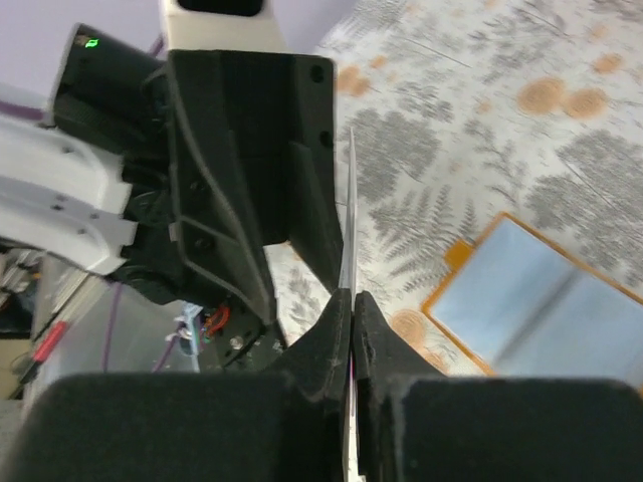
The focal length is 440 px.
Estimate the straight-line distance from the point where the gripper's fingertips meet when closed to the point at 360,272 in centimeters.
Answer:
27.5

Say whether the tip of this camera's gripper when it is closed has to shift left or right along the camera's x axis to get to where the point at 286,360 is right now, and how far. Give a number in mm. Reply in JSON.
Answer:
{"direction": "left", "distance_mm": 18}

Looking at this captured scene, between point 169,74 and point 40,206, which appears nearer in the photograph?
point 169,74

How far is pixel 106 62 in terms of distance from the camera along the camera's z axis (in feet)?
0.833

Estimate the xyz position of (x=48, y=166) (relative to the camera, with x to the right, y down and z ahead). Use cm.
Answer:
(-18.7, -5.1, 31.3)

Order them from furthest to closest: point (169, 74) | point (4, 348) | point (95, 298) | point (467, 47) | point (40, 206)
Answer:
point (4, 348), point (95, 298), point (467, 47), point (40, 206), point (169, 74)

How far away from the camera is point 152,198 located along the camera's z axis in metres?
0.333

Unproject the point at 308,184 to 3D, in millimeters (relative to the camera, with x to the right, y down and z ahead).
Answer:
(-5, -26, 205)

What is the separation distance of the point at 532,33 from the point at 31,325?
1.502 meters

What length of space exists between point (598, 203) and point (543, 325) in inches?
3.89

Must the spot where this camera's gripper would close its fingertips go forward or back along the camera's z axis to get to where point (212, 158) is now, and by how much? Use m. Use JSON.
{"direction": "forward", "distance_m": 0.039}

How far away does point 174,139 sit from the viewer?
0.205 metres

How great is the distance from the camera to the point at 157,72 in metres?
0.263

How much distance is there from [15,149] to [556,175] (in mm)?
387

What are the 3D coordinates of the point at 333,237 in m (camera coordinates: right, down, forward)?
(0.005, -0.001, 0.193)

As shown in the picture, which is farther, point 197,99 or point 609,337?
point 609,337

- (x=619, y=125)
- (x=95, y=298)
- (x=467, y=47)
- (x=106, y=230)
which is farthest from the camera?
(x=95, y=298)

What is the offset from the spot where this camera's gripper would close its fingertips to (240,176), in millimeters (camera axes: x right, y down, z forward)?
(-46, -48, 41)

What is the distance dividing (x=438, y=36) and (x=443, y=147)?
0.158 m

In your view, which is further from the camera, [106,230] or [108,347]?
[108,347]

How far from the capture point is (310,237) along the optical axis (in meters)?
0.212

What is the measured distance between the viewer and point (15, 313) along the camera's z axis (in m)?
1.309

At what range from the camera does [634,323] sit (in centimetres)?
25.2

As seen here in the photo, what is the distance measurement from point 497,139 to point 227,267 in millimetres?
284

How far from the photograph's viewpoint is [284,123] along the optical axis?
0.740 feet

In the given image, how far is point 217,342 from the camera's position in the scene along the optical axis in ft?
1.687

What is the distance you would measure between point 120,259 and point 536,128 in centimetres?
39.4
